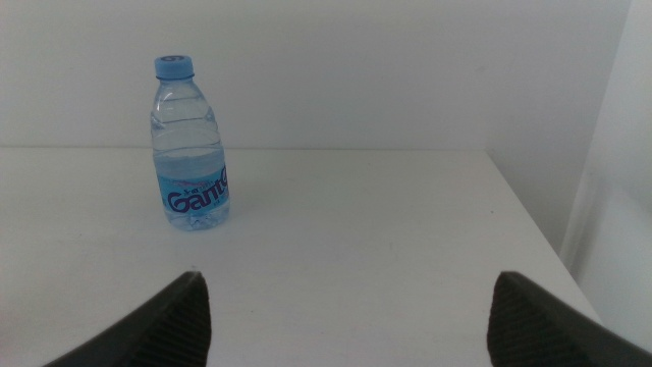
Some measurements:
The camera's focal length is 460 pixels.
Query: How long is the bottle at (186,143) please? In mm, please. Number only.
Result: 165
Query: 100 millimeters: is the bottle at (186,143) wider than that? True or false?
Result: false
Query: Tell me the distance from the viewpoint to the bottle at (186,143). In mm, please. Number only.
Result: 422
